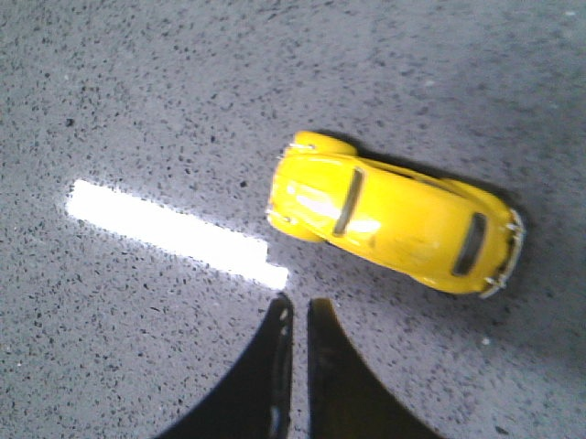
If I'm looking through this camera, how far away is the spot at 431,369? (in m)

about 0.215 m

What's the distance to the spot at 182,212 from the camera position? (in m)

about 0.231 m

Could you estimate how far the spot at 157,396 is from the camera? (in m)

about 0.236 m

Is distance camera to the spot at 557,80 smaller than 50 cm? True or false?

true

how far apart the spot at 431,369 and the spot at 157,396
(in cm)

about 14.0 cm

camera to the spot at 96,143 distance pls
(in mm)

about 236 mm

